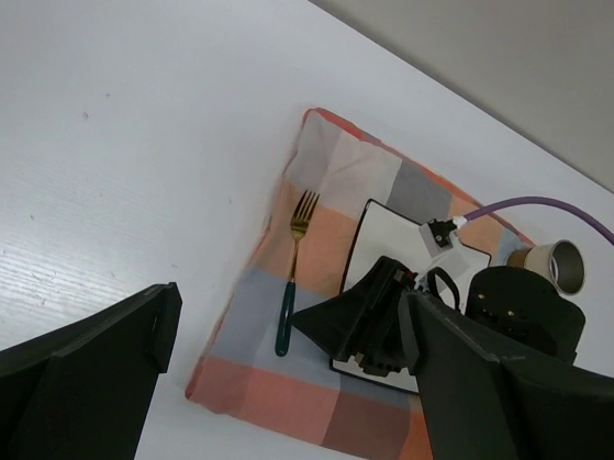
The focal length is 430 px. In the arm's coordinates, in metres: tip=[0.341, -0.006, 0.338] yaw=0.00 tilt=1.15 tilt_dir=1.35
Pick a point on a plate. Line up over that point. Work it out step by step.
Plate: pixel (376, 228)
Going straight down, the gripper lands at: (160, 325)
Offset right in the image ≈ 0.244 m
Offset up in the image ≈ 0.122 m
Image right, in the arm's axes = (cos(yaw), sin(yaw)) = (cos(0.00), sin(0.00)) = (1.000, 0.000)
Image up, in the arm's axes = (-sin(yaw), cos(yaw)) = (0.000, 1.000)
Move = offset right * image right + offset up * image up = 0.244 * (1.000, 0.000) + 0.122 * (0.000, 1.000) = (0.244, 0.122) m
Goal = tip + move = (0.341, -0.006) + (0.244, 0.122) = (0.585, 0.116) m
Length of the move = sqrt(0.244^2 + 0.122^2) = 0.273 m
Lined up to begin with (within 0.02 m)? 0.273 >= 0.02, so no
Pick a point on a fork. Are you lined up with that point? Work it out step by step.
Fork: pixel (288, 294)
Going straight down, the gripper lands at: (160, 325)
Offset right in the image ≈ 0.132 m
Offset up in the image ≈ 0.036 m
Image right, in the arm's axes = (cos(yaw), sin(yaw)) = (cos(0.00), sin(0.00)) = (1.000, 0.000)
Image up, in the arm's axes = (-sin(yaw), cos(yaw)) = (0.000, 1.000)
Move = offset right * image right + offset up * image up = 0.132 * (1.000, 0.000) + 0.036 * (0.000, 1.000) = (0.132, 0.036) m
Goal = tip + move = (0.341, -0.006) + (0.132, 0.036) = (0.473, 0.030) m
Length of the move = sqrt(0.132^2 + 0.036^2) = 0.137 m
Lined up (within 0.02 m)? 0.137 >= 0.02, so no
